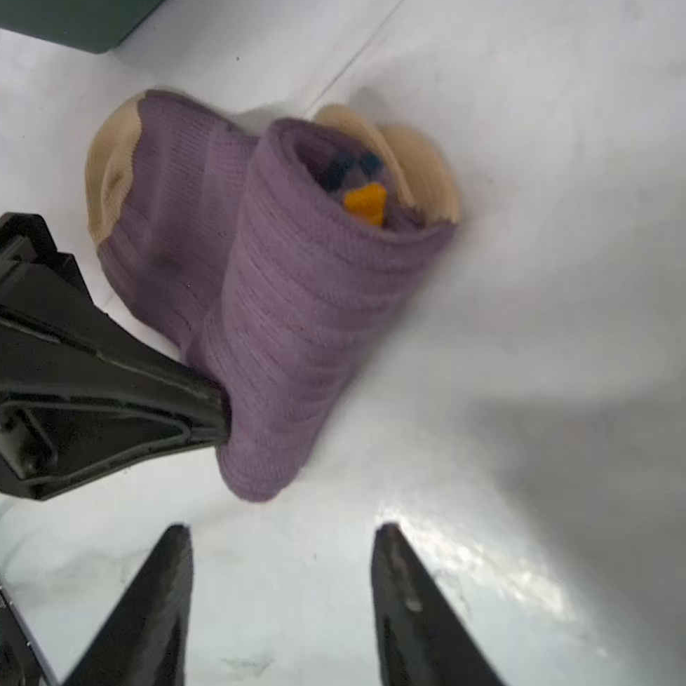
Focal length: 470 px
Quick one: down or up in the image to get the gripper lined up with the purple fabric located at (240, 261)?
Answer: Up.
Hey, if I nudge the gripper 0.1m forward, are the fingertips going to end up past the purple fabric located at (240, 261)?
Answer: Yes.
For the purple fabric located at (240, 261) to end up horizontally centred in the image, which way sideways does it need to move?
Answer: Right.
